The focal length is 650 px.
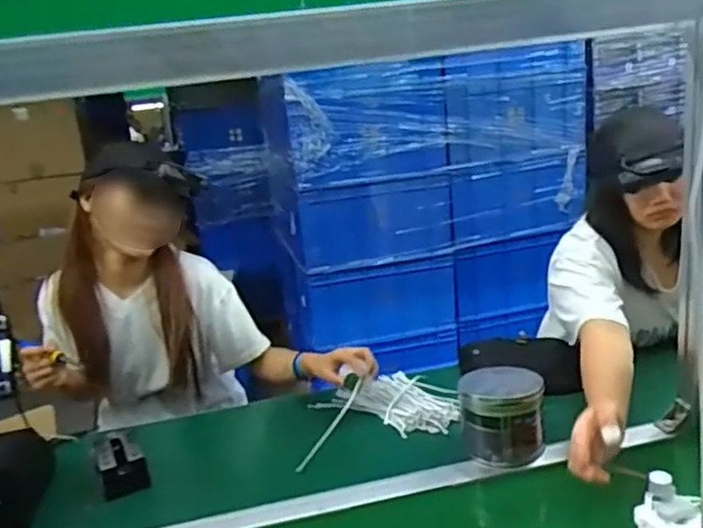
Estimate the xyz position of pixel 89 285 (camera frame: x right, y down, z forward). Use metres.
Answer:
(-0.579, 0.047, 1.435)

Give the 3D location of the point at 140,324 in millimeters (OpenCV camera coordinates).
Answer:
(-443, 128, 1358)

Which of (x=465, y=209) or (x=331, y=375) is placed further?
(x=465, y=209)

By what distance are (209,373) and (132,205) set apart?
0.415 m

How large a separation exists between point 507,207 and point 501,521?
144.4cm

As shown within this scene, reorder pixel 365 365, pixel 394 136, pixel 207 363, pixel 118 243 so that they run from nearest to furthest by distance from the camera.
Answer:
pixel 365 365 < pixel 118 243 < pixel 207 363 < pixel 394 136

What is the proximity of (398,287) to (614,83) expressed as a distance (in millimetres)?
1120

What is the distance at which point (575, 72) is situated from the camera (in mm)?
2191

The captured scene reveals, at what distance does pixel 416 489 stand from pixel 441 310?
134.5 centimetres

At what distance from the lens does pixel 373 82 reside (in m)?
2.057

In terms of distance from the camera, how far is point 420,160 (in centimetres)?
220.7

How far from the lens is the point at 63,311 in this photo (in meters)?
1.405

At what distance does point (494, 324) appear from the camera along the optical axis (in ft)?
7.351

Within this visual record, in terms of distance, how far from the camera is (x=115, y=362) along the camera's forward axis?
1383mm

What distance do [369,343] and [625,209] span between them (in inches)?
46.82

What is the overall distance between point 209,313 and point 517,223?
4.208 feet

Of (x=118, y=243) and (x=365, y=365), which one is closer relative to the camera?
(x=365, y=365)

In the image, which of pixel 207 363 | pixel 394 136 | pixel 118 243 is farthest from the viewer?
pixel 394 136

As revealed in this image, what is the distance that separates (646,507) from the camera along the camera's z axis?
2.442 feet

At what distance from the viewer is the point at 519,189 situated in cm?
227.1

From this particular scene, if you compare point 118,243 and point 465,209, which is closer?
point 118,243

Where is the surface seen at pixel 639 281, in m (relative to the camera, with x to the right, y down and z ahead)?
(0.555, 0.033, 1.242)

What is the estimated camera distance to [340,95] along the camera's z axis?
205.3cm
